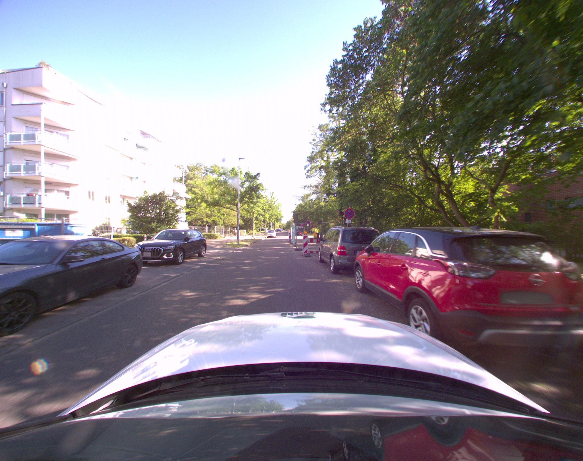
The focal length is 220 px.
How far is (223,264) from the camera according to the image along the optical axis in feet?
33.0

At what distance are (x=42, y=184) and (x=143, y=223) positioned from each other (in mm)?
11579

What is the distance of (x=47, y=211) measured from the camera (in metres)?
21.4

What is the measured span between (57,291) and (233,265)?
5865mm

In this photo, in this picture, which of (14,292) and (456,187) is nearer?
(14,292)

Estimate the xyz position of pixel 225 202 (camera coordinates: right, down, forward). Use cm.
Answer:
(-753, -279, 2330)

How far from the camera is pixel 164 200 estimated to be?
1979 cm

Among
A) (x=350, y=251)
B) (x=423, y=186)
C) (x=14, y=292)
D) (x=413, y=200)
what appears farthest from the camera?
(x=413, y=200)

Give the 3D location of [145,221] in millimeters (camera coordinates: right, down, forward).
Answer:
(-13364, -678, 19393)

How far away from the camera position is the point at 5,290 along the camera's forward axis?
10.9 feet

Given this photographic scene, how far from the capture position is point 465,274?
2400 millimetres

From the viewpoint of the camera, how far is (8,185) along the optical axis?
66.0 feet

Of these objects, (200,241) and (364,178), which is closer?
(200,241)

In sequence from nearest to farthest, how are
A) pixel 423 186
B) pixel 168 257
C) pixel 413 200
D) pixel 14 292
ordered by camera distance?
pixel 14 292
pixel 168 257
pixel 423 186
pixel 413 200

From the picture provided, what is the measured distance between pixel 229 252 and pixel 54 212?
68.4 feet

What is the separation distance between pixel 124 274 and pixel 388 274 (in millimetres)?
6700

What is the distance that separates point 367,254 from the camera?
15.4 feet

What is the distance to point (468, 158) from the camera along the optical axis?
4.79 metres

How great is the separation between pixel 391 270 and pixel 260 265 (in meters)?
6.74

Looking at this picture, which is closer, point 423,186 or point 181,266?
point 181,266

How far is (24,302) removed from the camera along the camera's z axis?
140 inches

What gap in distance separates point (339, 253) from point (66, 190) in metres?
29.6

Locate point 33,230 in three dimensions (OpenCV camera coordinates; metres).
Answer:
(-13.04, 0.08, 10.86)
